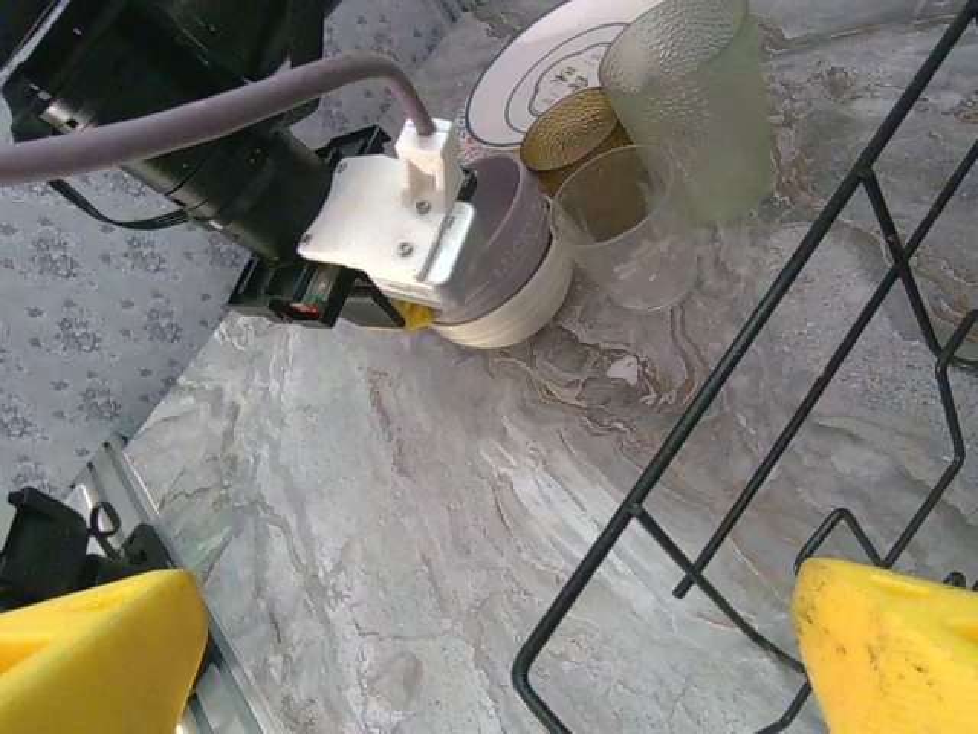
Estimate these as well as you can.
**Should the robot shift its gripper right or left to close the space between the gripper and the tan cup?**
right

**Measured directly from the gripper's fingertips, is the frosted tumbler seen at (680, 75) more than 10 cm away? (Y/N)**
Y

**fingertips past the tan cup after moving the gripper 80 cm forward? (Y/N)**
Y

